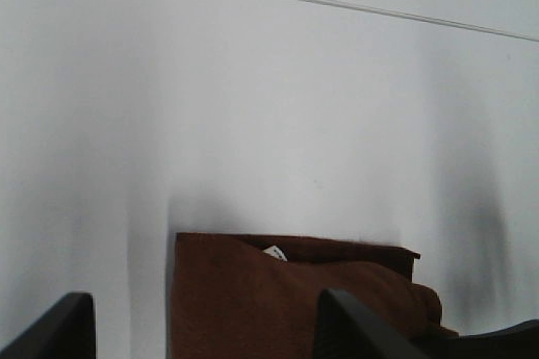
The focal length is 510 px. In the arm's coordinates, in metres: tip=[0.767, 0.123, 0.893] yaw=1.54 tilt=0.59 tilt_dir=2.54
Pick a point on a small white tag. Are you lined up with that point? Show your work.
Small white tag: at (272, 251)
Where the gripper would land: (91, 286)
Offset right in the picture ≈ 0.099 m
Offset up in the picture ≈ 0.021 m
Picture right, in the arm's axes = (cos(yaw), sin(yaw)) = (cos(1.54), sin(1.54)) = (0.031, 1.000)
Picture up, in the arm's axes = (-sin(yaw), cos(yaw)) = (-1.000, 0.031)
Move = offset right × picture right + offset up × picture up = 0.099 × (0.031, 1.000) + 0.021 × (-1.000, 0.031) = (-0.018, 0.100) m
New position = tip + move = (0.767, 0.123) + (-0.018, 0.100) = (0.749, 0.223) m
Distance to move = √((-0.018)² + 0.100²) = 0.102 m
Lined up (within 0.02 m)? 0.102 ≥ 0.02, so no
